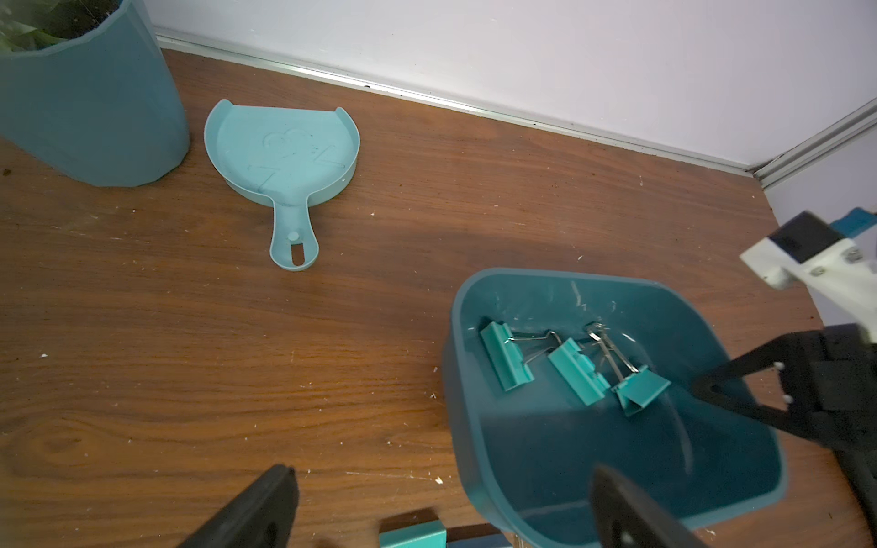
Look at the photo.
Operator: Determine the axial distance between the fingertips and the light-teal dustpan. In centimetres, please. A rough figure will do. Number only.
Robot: 29
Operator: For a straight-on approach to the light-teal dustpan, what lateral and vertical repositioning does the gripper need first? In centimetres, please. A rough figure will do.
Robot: left by 17, up by 6
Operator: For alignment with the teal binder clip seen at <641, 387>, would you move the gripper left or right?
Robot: right
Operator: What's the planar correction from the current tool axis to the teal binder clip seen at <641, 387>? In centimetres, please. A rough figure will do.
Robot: right by 19, down by 11
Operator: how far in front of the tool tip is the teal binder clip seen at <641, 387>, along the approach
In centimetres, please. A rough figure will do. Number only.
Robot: 15
